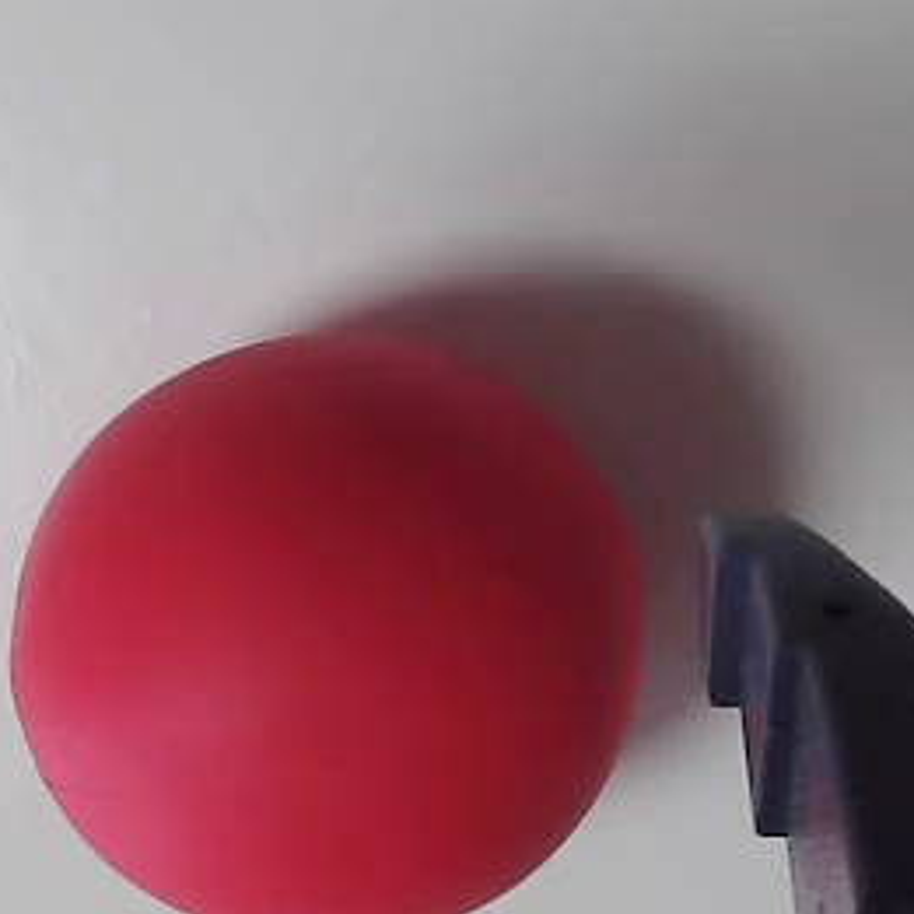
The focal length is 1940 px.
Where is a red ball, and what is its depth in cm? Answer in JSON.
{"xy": [327, 646], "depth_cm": 15.8}
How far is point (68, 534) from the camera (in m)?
0.168
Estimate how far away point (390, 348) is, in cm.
18.1
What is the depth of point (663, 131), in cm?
20.3
